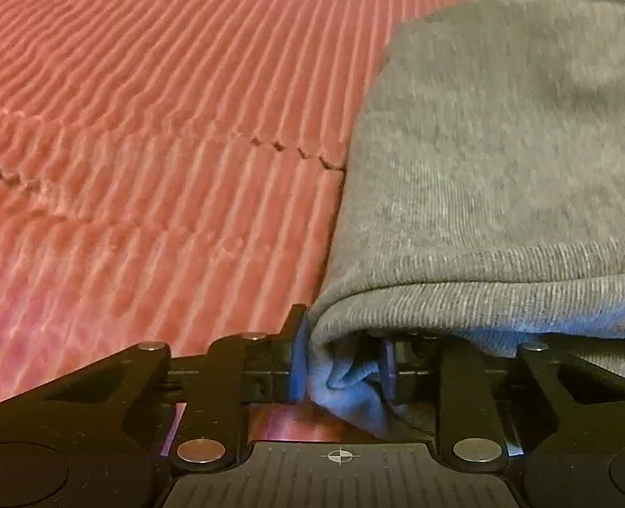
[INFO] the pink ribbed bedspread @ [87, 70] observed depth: 26 cm.
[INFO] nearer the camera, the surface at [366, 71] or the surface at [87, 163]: The surface at [87, 163].
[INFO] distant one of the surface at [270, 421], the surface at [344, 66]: The surface at [344, 66].
